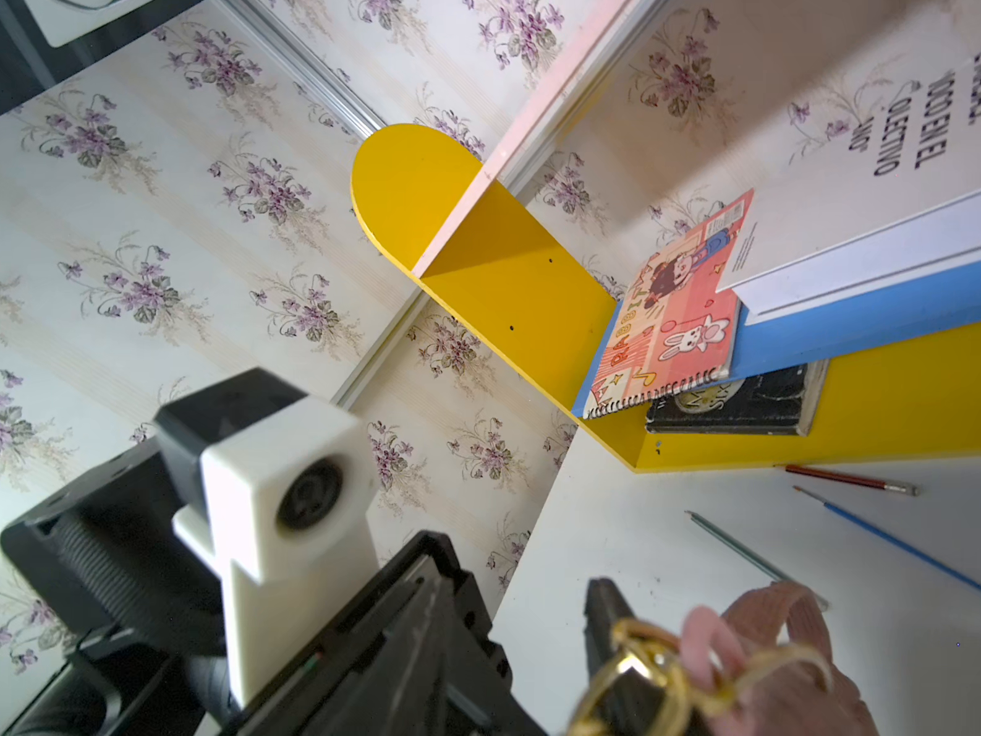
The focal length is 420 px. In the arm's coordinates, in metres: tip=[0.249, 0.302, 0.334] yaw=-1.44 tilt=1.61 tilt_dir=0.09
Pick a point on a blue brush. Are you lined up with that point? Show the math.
Blue brush: pixel (915, 552)
Where the gripper would land, going straight down: below the image
Gap right in the image ≈ 0.078 m
Gap up in the image ≈ 0.166 m
Image right, in the arm's axes = (cos(yaw), sin(yaw)) = (cos(-1.44), sin(-1.44)) = (0.130, -0.991)
Image up, in the arm's axes = (-sin(yaw), cos(yaw)) = (0.991, 0.130)
Move = gap right × image right + gap up × image up = 0.078 × (0.130, -0.991) + 0.166 × (0.991, 0.130) = (0.175, -0.056) m
Target = tip + move = (0.249, 0.302) + (0.175, -0.056) = (0.424, 0.246) m
Length of the move = √(0.175² + (-0.056)²) = 0.184 m
Lined up (within 0.02 m)? 0.184 ≥ 0.02, so no
